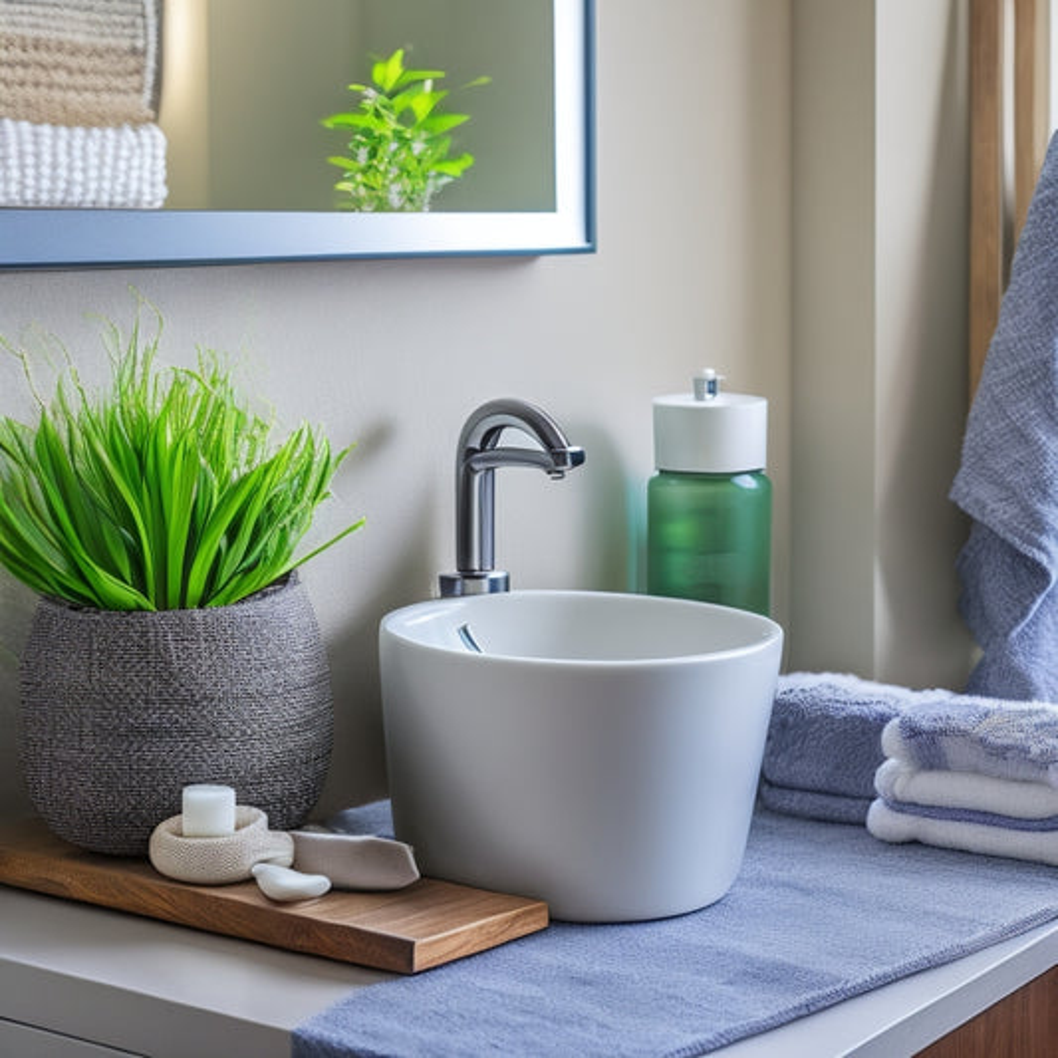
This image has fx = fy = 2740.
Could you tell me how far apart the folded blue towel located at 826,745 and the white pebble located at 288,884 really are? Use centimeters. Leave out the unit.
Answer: 52.6
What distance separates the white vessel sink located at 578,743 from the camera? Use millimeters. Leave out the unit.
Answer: 1793
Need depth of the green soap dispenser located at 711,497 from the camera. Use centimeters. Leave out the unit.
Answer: 227.4
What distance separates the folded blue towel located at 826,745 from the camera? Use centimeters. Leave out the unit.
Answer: 210.0
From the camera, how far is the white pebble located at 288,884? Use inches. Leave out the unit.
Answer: 68.6
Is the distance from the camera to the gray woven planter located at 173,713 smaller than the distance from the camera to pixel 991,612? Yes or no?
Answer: Yes.
